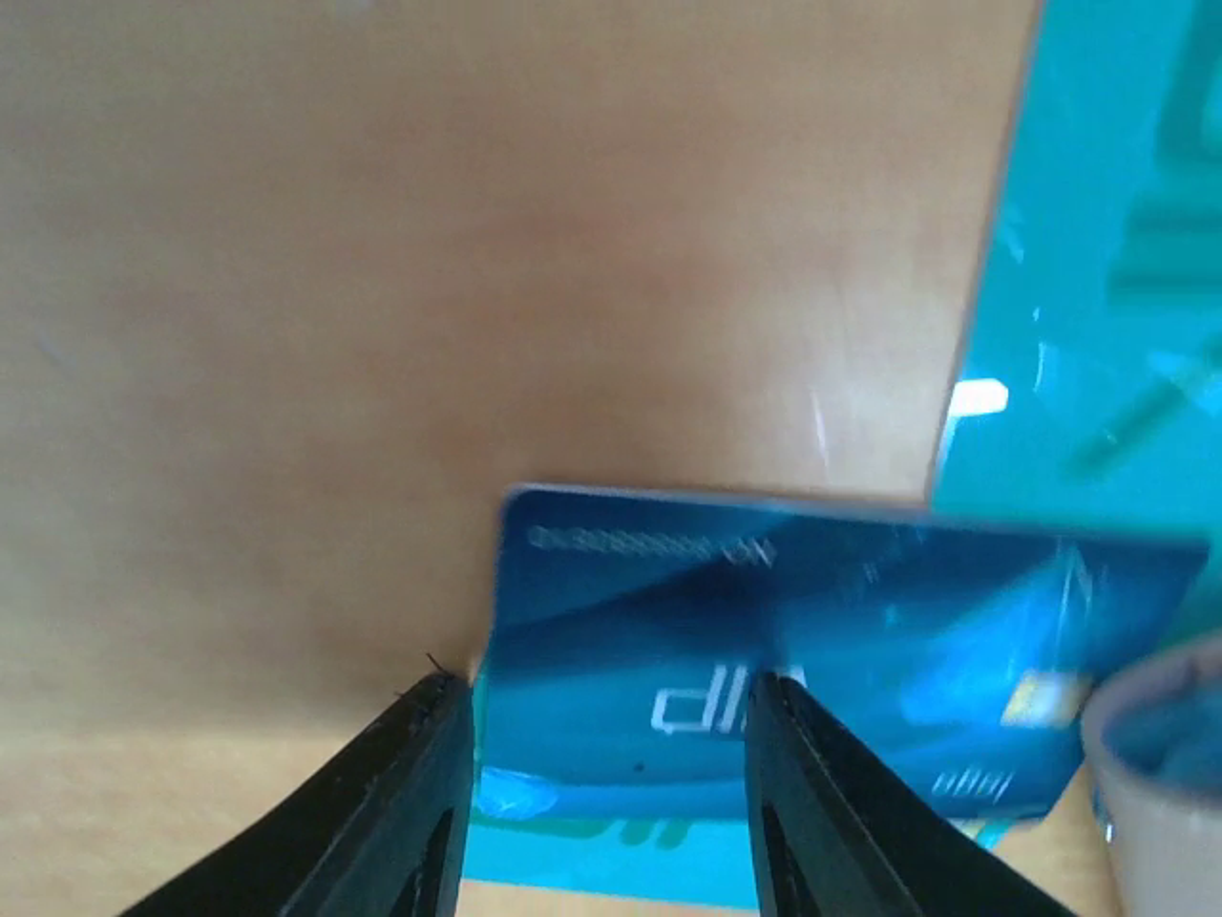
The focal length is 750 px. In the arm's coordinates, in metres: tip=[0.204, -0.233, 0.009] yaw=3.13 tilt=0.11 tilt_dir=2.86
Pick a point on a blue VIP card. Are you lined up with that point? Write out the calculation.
Blue VIP card: pixel (957, 644)
Where the gripper would land: (608, 707)
Offset right in the picture ~ 0.045 m
Offset up in the picture ~ 0.008 m
Picture right, in the arm's axes = (cos(yaw), sin(yaw)) = (cos(3.13), sin(3.13)) = (-1.000, 0.012)
Picture up, in the arm's axes = (-sin(yaw), cos(yaw)) = (-0.012, -1.000)
Move = offset right * picture right + offset up * picture up = 0.045 * (-1.000, 0.012) + 0.008 * (-0.012, -1.000) = (-0.045, -0.007) m
Target = tip + move = (0.204, -0.233) + (-0.045, -0.007) = (0.159, -0.240) m
Length of the move = sqrt((-0.045)**2 + (-0.007)**2) = 0.046 m
Lined up (within 0.02 m)? 0.046 >= 0.02, so no
